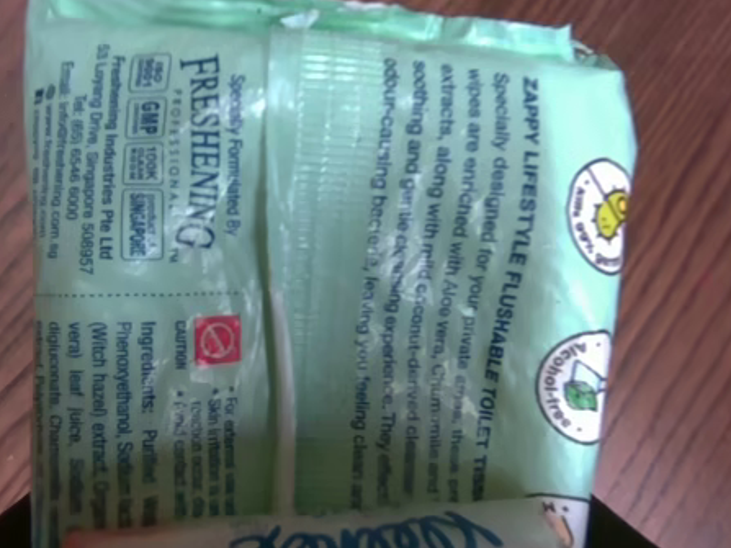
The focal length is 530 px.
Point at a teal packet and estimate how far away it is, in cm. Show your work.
Location: (332, 169)
Edges: (38, 284), (617, 273)
Span in pixels = sqrt((617 - 38)^2 + (284 - 273)^2) = 579 px
True span ≈ 6.3 cm
Depth = focal length * true span / span in pixels = 530 * 6.3 / 579 = 5.8 cm
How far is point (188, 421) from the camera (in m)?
0.06
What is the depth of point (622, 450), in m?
0.18
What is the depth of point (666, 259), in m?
0.18
